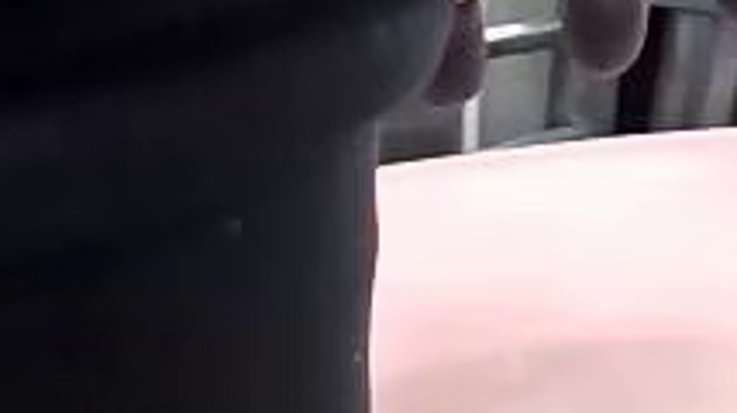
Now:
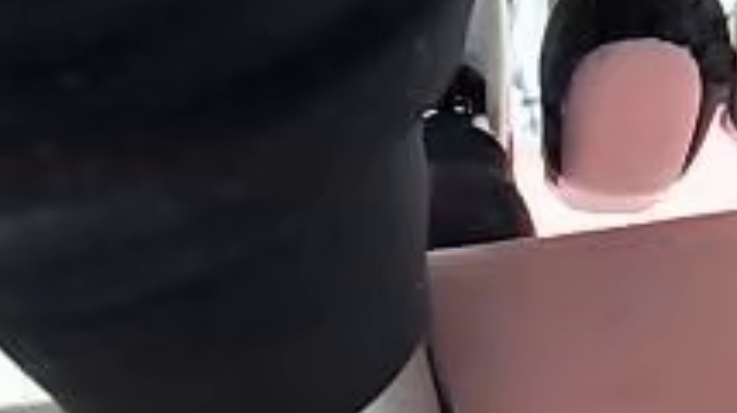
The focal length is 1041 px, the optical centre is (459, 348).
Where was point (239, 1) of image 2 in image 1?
on the gripper
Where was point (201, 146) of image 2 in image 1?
on the gripper
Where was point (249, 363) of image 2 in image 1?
on the gripper
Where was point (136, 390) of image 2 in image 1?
on the gripper
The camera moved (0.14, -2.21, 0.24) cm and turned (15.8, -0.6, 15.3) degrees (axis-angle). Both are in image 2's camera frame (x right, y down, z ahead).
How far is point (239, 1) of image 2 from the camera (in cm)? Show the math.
Same point in image 1: it moves with the camera, so can't triangulate
Depth ≈ 5.4 cm
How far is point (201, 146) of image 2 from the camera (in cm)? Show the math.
Same point in image 1: it moves with the camera, so can't triangulate
Depth ≈ 5.7 cm
